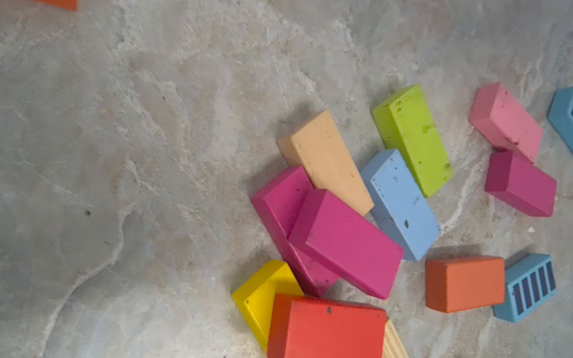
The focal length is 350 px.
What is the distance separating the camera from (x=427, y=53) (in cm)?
26.6

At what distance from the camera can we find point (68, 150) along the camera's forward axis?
0.140m

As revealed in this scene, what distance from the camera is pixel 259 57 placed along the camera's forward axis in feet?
0.639

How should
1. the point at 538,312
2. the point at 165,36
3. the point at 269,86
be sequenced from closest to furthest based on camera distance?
the point at 165,36, the point at 269,86, the point at 538,312

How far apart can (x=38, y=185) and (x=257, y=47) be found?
0.416 ft

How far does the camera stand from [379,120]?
0.767ft

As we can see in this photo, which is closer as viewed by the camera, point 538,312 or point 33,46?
point 33,46

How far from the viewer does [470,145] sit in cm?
28.7

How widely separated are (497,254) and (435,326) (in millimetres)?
79

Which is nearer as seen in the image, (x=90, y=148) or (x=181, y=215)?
(x=90, y=148)

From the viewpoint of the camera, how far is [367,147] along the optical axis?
0.766 ft

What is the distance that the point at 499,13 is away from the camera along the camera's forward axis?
12.30 inches

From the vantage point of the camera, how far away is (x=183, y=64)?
17.1 cm

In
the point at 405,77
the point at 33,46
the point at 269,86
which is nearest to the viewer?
the point at 33,46

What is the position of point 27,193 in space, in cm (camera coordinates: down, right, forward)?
(0.6, -10.8, 13.1)

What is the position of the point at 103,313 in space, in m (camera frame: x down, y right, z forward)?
(0.056, -0.081, 0.145)

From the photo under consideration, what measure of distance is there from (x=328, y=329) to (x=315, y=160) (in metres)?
0.079

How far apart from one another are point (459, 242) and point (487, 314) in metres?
0.059

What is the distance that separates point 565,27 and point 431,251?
0.809 feet

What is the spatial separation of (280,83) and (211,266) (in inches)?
3.97

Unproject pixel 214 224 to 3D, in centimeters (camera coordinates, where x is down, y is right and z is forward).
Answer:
(2.2, -3.7, 17.5)

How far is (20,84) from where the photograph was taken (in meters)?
0.132
